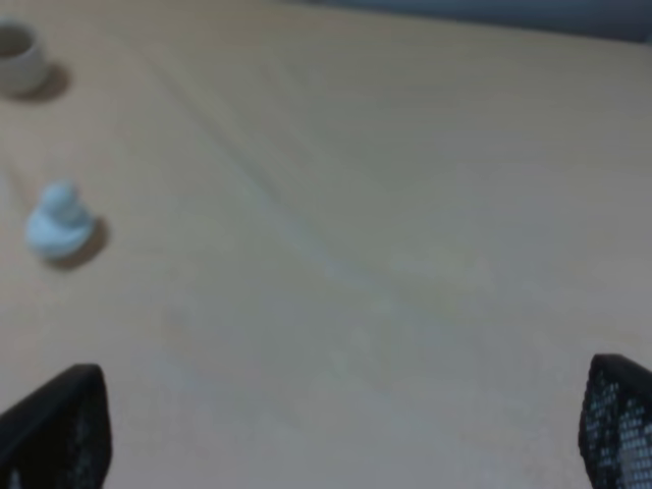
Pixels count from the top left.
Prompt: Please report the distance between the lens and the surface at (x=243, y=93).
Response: About 56.6cm.

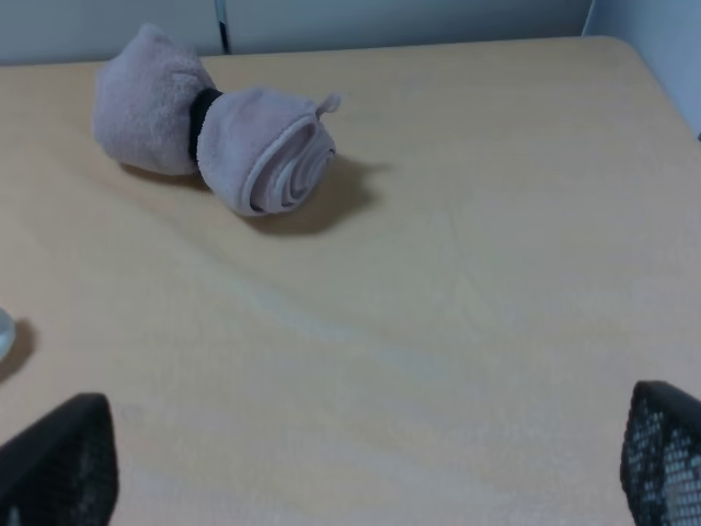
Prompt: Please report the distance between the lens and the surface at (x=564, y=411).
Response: About 41.5cm.

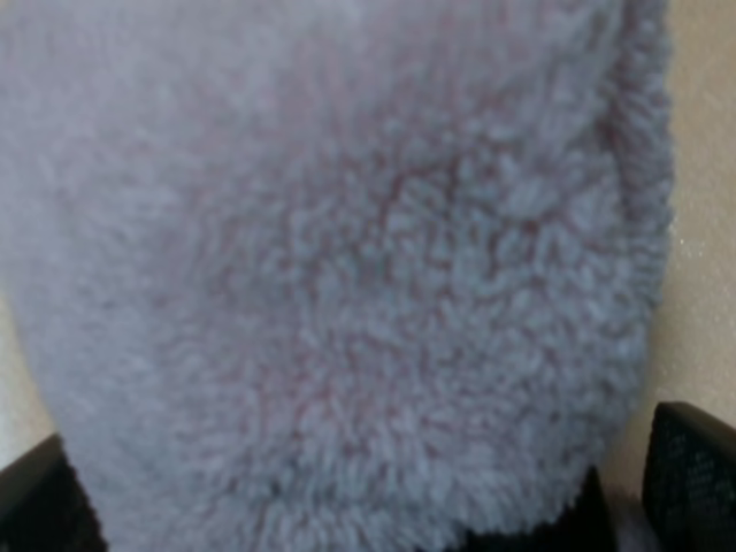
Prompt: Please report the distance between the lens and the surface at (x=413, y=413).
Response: About 6.8cm.

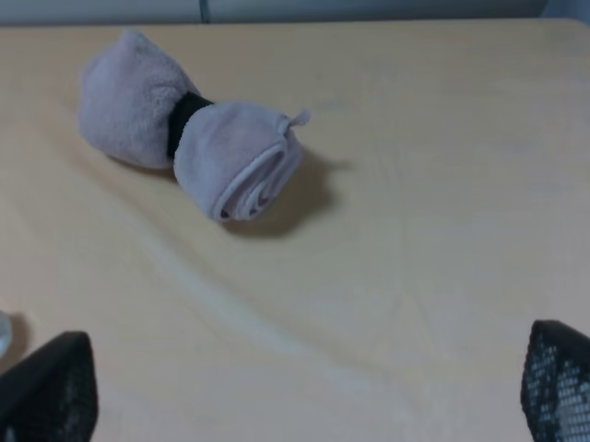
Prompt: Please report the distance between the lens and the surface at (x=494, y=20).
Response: About 58.6cm.

